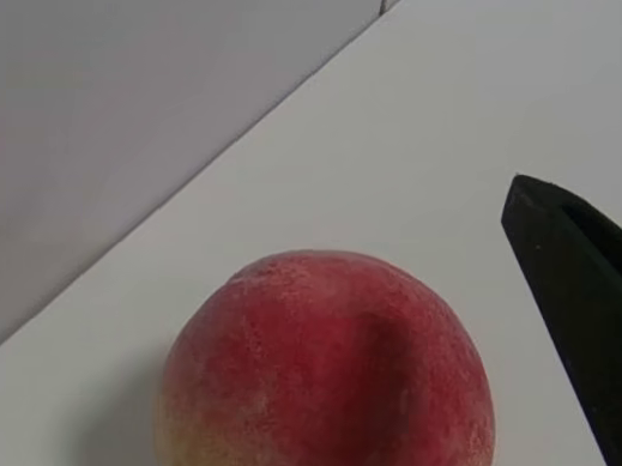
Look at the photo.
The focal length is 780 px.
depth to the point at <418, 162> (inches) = 11.4
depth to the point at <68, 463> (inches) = 8.2
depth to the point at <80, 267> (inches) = 9.6
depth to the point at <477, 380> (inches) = 6.6
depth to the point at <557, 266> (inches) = 4.6
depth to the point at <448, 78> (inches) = 12.5
